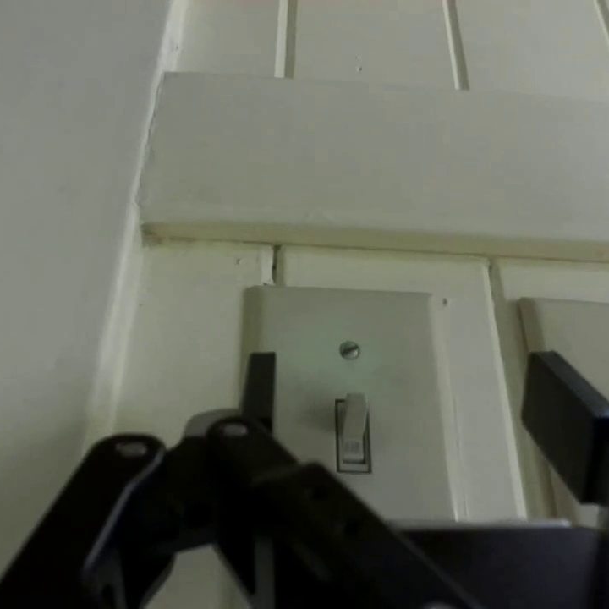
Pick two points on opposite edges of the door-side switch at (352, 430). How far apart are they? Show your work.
Actual size ≈ 2.5 cm
Endpoints: (351, 393), (354, 473)
Size in pixels = sqrt((354 - 351)^2 + (473 - 393)^2) = 80 px
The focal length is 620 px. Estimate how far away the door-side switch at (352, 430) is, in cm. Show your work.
Distance = focal length * actual size / size in pixels = 620 * 2.5 / 80 = 19.4 cm
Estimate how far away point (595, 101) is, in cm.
26.3
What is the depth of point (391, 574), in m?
0.075
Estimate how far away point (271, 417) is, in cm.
13.5
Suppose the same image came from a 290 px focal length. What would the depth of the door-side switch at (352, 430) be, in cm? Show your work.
Distance = focal length * actual size / size in pixels = 290 * 2.5 / 80 = 9.1 cm
